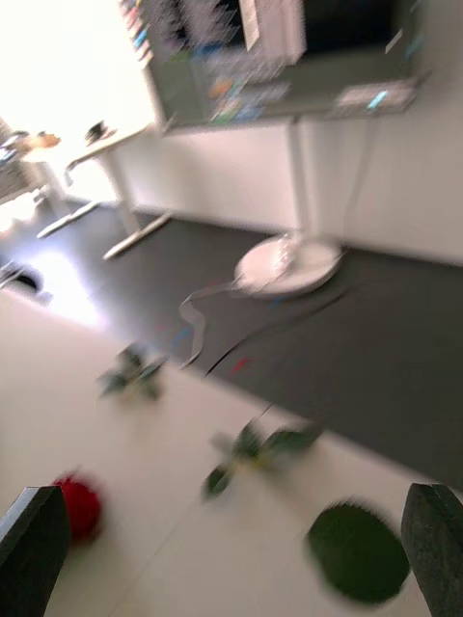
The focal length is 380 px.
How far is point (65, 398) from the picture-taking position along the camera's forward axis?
2.095 ft

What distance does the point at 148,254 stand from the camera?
264.3 centimetres

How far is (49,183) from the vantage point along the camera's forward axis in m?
3.318

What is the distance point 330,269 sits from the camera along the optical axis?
1962 mm

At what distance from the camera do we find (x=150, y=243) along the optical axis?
2769 mm

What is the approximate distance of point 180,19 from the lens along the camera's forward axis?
1.527 m

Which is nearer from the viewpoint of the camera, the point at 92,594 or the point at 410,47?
the point at 92,594

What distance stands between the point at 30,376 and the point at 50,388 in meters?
0.070

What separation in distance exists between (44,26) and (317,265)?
2.498 meters

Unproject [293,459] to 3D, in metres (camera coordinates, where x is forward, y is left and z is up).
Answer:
(0.466, -0.082, -0.184)

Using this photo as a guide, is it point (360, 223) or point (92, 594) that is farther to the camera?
point (360, 223)

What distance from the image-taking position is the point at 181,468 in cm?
49.1

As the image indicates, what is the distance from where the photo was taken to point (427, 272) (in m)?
1.834

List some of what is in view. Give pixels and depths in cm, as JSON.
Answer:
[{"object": "big leaf", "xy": [359, 551], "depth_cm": 35.7}]

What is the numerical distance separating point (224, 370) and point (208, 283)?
695mm

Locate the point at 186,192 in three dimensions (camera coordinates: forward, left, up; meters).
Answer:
(2.747, 0.291, 0.854)

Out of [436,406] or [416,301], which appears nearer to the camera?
[436,406]

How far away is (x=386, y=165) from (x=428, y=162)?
7.16 inches
